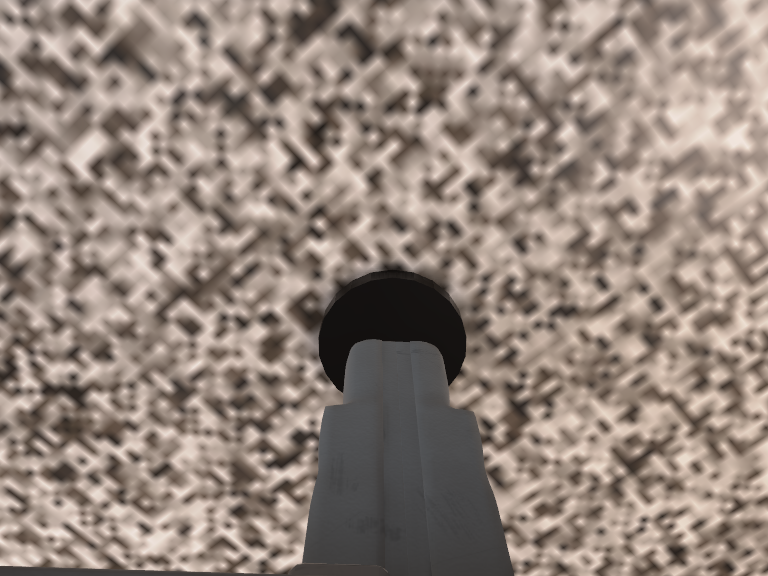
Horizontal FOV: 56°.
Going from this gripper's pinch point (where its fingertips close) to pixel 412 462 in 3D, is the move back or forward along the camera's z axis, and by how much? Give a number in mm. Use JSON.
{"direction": "back", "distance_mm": 47}

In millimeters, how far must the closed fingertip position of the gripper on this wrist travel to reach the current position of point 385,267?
109

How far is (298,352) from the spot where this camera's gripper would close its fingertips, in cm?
12.4

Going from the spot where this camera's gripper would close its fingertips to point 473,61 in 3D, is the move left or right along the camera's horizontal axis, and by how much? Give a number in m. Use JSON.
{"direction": "right", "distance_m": 0.028}

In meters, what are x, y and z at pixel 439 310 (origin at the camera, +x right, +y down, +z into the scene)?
(0.020, 0.008, 0.266)

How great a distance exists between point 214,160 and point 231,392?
9.4cm

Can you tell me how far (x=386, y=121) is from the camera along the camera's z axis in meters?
0.25

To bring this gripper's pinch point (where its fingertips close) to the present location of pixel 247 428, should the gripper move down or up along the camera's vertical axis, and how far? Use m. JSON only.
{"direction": "down", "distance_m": 0.037}

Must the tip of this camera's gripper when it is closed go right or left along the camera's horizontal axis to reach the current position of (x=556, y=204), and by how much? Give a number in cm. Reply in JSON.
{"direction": "right", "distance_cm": 6.0}

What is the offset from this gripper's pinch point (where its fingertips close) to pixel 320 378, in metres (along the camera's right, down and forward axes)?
(-0.027, 0.015, 0.123)

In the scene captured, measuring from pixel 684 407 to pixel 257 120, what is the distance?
0.20 meters

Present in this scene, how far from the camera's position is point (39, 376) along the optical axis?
0.936ft

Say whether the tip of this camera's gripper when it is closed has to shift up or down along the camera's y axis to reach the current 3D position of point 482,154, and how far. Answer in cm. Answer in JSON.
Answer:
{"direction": "up", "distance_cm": 6.7}

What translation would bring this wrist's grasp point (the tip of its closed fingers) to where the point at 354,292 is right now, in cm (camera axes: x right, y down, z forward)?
(-1.3, -1.9, 10.0)

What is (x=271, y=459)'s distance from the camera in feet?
0.99

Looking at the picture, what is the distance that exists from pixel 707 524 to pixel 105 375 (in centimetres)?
26.2

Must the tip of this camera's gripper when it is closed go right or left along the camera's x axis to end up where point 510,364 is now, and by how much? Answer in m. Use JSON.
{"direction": "right", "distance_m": 0.048}

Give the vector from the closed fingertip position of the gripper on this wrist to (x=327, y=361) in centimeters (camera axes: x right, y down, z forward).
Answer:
(-2.4, 0.7, 11.1)

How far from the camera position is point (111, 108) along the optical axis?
0.805 feet

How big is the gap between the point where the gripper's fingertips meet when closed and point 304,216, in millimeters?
112
